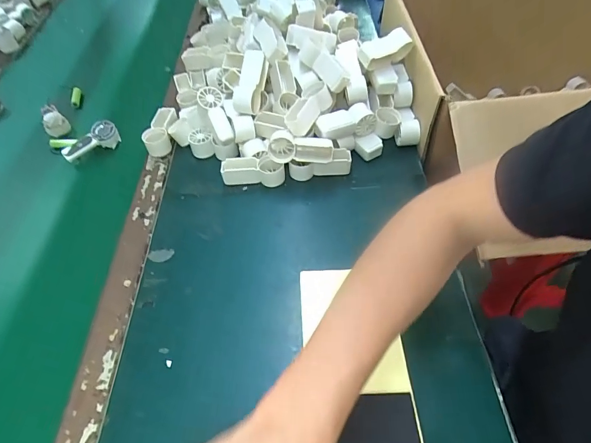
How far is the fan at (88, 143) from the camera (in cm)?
65.8
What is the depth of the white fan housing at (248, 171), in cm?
57.0
